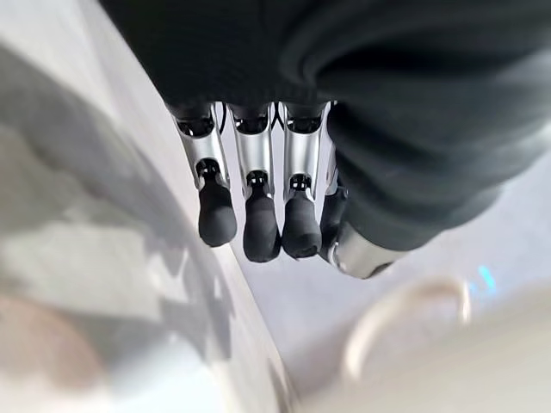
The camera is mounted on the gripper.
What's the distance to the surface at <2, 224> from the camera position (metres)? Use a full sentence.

By my estimate, the surface at <2, 224> is 0.045 m from the camera.

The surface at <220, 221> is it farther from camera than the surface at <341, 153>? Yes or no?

yes

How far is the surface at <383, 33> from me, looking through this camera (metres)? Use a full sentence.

The camera sees the surface at <383, 33> at a depth of 0.039 m.

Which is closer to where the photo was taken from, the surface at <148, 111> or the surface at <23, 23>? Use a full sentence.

Of the surface at <148, 111> and the surface at <23, 23>, the shallower in depth is the surface at <23, 23>.

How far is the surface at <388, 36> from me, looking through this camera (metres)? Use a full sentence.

The range from the camera to the surface at <388, 36> is 0.039 m.

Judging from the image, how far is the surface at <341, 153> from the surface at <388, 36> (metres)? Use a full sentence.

The real-world distance between the surface at <341, 153> and the surface at <388, 36> is approximately 0.030 m.

